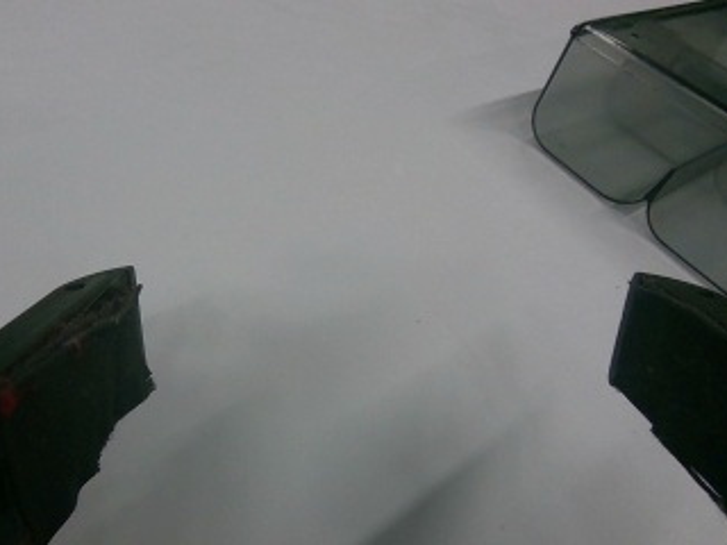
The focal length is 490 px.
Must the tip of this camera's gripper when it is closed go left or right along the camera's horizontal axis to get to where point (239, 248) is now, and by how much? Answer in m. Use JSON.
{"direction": "left", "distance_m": 0.040}

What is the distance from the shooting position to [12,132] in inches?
6.06

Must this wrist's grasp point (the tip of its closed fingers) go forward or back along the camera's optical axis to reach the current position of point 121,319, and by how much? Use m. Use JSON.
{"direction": "back", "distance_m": 0.037}

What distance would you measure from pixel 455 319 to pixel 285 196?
6.9 centimetres

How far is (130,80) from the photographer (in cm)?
18.6

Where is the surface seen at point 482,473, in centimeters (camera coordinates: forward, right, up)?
(12.0, 2.8, -4.8)

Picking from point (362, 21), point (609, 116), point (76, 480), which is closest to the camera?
point (76, 480)

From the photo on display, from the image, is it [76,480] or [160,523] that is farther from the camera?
[160,523]

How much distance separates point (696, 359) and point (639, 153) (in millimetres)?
136

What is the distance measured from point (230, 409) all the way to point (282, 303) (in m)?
0.034

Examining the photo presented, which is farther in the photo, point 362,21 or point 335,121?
point 362,21

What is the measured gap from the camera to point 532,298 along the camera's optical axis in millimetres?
161

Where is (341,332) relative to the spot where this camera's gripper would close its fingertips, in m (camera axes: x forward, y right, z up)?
(0.023, -0.009, -0.010)

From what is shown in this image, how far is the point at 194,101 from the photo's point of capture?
18.7 centimetres

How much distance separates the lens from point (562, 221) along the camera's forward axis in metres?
0.191

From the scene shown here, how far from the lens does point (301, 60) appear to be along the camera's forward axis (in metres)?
0.225

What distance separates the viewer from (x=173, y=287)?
0.132 metres

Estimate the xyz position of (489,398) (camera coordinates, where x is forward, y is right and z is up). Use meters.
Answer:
(0.134, 0.033, -0.034)

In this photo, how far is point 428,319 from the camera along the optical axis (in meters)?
0.146

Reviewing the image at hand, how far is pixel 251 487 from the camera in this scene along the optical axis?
0.105 m

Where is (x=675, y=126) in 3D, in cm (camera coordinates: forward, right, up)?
(17.6, 10.7, 5.1)

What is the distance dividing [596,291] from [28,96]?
0.210m

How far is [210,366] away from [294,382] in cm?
2.1

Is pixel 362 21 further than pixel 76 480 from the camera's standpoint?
Yes

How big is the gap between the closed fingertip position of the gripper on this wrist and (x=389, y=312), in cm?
3.2

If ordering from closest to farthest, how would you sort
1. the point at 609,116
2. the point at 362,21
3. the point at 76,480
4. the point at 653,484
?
1. the point at 76,480
2. the point at 653,484
3. the point at 609,116
4. the point at 362,21

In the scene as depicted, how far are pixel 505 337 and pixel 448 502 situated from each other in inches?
2.11
